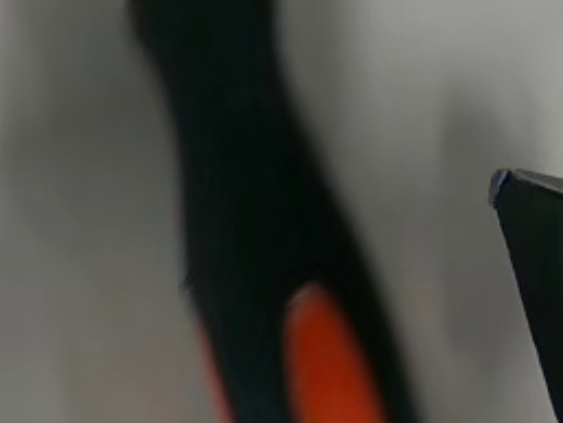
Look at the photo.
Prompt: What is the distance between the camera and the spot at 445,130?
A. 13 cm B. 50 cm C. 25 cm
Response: A

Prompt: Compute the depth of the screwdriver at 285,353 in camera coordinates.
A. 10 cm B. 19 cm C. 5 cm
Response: A

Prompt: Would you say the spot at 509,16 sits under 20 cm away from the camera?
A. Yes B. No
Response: A

